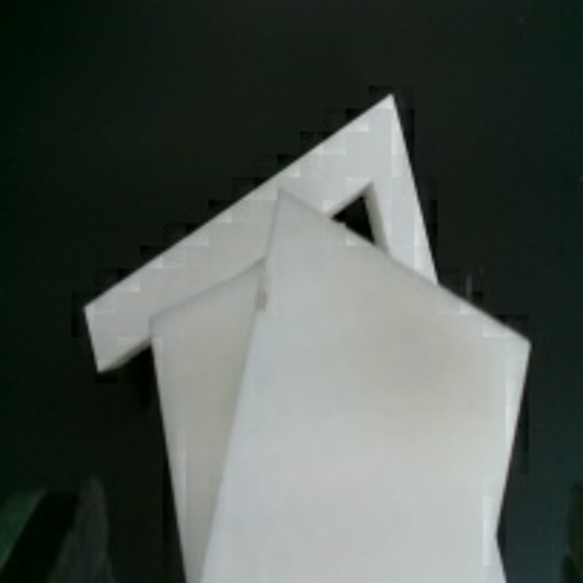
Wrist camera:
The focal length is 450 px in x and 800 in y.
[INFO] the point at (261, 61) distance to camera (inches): 10.4
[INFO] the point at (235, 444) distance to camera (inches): 3.7
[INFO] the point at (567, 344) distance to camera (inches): 10.3
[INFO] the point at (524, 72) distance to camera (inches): 10.4
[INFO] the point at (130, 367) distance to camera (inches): 10.3
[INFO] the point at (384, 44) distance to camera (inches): 10.4
